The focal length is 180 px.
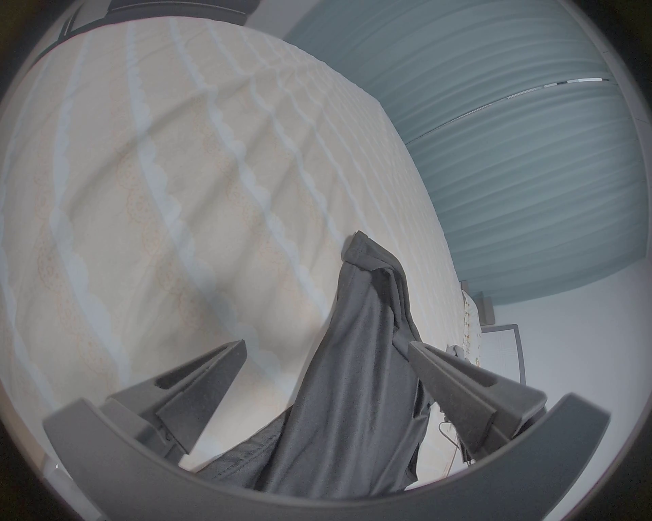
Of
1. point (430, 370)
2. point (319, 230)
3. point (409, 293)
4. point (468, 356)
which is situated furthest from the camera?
point (468, 356)

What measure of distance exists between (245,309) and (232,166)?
122mm

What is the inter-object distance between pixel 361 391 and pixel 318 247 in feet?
0.567

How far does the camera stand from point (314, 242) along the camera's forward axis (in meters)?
0.184

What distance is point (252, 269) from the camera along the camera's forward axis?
13.0cm

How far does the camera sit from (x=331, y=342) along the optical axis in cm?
16.0

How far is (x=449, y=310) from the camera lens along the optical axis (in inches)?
25.27

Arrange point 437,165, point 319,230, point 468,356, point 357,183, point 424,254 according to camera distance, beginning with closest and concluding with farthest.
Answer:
point 319,230 → point 357,183 → point 424,254 → point 468,356 → point 437,165

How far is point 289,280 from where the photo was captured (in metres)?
0.151

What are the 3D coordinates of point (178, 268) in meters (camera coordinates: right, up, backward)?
(-0.095, -0.005, -0.093)

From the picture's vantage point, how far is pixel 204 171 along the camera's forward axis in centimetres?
11.5

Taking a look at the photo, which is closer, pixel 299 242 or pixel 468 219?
pixel 299 242

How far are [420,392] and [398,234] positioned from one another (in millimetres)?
344

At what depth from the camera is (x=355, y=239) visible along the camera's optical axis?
0.689ft

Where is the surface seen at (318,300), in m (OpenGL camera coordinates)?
(-0.007, -0.039, -0.169)

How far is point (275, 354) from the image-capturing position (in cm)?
12.5

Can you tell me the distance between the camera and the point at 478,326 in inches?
40.00

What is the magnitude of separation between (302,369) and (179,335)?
10.1 cm

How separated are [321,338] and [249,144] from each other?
20.4 centimetres

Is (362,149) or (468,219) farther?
(468,219)

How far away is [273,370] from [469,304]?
4.935 feet

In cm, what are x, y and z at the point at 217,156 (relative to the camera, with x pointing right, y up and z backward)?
(-9.3, 9.0, -12.4)
